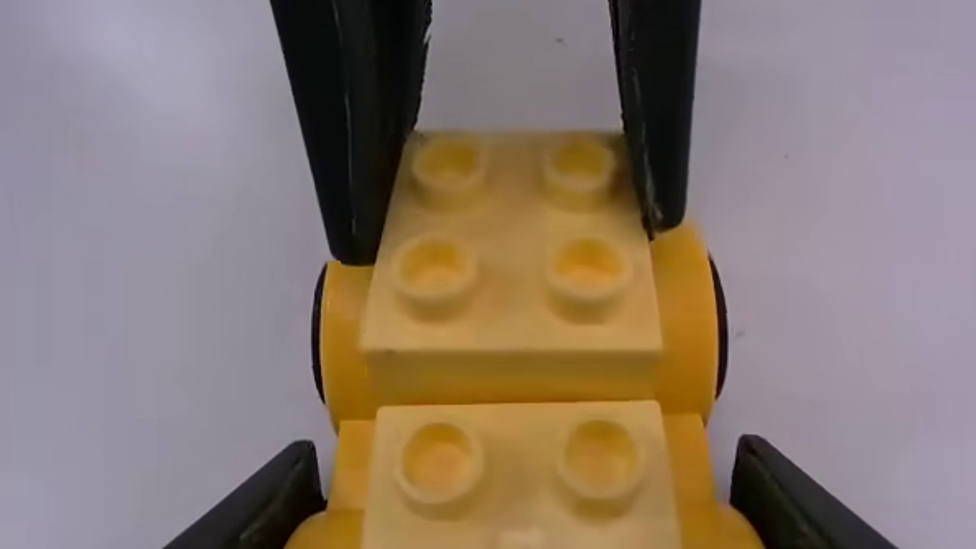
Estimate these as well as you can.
[INFO] jaw alignment to the round studs at pixel 588,267: Right: 0.007 m / up: 0.036 m.
